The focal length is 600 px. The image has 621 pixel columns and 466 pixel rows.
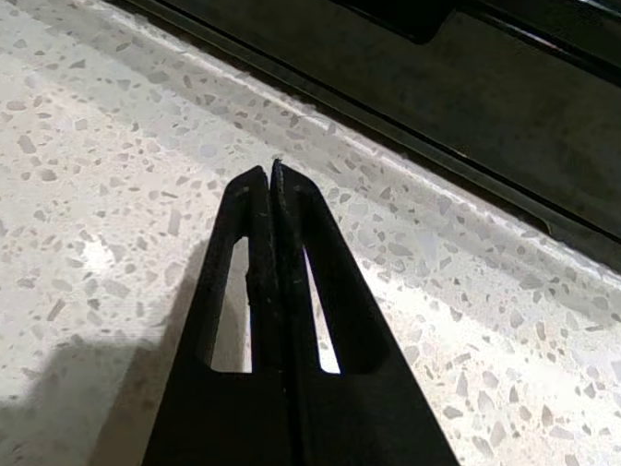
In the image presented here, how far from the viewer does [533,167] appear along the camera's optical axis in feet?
0.56

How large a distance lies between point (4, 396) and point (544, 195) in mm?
151

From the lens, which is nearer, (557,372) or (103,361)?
(103,361)

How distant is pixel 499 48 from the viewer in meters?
0.15

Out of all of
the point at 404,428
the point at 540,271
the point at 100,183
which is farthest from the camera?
the point at 540,271

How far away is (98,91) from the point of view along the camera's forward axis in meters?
0.17

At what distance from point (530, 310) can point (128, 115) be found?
12.7cm

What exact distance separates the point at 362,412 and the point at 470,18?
102 mm

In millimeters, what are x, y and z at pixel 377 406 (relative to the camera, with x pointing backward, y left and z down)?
(-78, -8, 22)

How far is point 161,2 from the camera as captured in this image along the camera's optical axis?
18.1 cm

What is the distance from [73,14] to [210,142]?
0.07 meters

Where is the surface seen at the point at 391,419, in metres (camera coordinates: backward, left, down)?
(-0.077, -0.010, 0.023)

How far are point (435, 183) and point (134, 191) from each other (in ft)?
0.29

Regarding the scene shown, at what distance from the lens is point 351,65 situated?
0.558ft

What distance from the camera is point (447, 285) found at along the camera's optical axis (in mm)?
173

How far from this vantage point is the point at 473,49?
0.491ft

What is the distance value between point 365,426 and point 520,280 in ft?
0.38

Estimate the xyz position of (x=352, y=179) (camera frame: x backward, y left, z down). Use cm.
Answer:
(-18.1, -1.1, -1.6)

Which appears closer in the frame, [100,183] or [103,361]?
[103,361]

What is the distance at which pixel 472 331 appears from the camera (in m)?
0.17

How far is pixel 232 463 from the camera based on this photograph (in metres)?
0.07

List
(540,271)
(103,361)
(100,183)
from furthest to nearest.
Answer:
(540,271) > (100,183) > (103,361)
